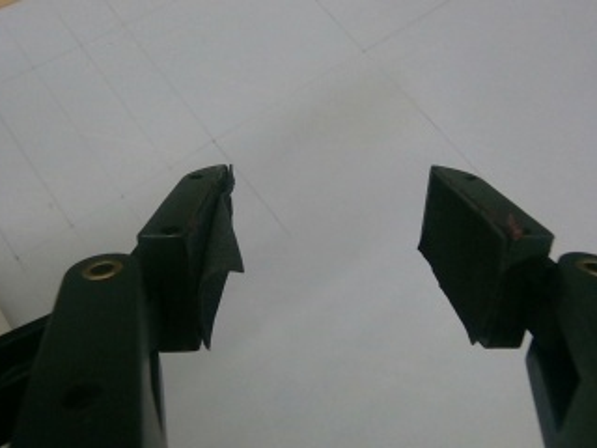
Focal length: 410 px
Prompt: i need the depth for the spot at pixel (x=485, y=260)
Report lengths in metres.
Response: approx. 0.083 m

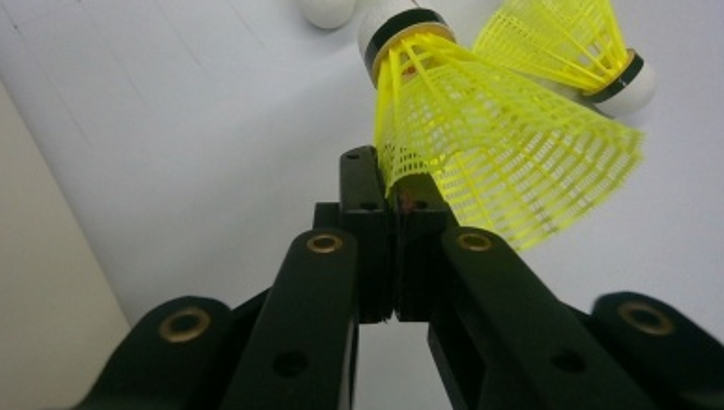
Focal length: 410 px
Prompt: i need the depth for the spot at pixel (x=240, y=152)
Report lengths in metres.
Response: approx. 0.179 m

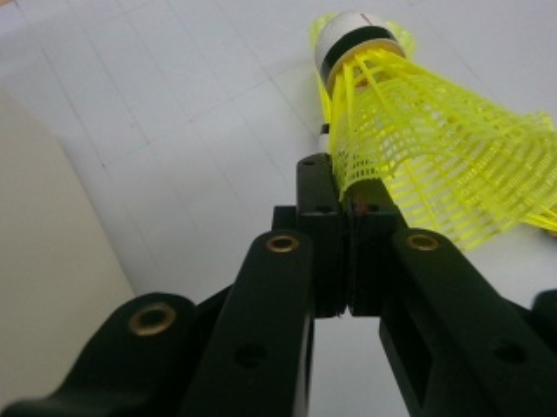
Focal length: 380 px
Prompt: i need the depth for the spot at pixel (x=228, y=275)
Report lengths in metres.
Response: approx. 0.219 m

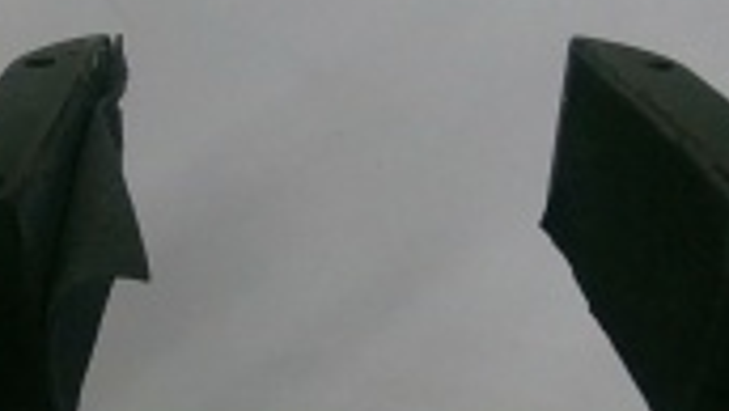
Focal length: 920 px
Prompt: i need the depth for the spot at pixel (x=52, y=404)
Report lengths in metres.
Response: approx. 0.083 m

